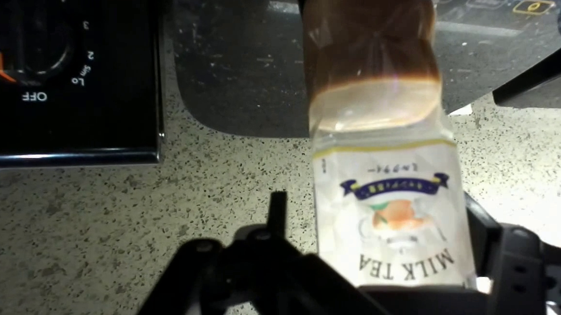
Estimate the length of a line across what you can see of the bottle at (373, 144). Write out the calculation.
Physical span ≈ 5.3 cm
Edge pixels: (313, 149), (452, 139)
Span in the image = √((452 - 313)² + (149 - 139)²) = 139 px
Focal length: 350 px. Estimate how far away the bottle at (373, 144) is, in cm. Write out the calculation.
Distance from the camera = focal length × physical span / span in the image = 350 × 5.3 / 139 = 13.3 cm
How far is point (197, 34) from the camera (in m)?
0.19
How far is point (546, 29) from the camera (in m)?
0.22
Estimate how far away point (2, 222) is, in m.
0.31
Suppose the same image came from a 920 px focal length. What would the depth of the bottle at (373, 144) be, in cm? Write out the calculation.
Distance from the camera = focal length × physical span / span in the image = 920 × 5.3 / 139 = 35.1 cm
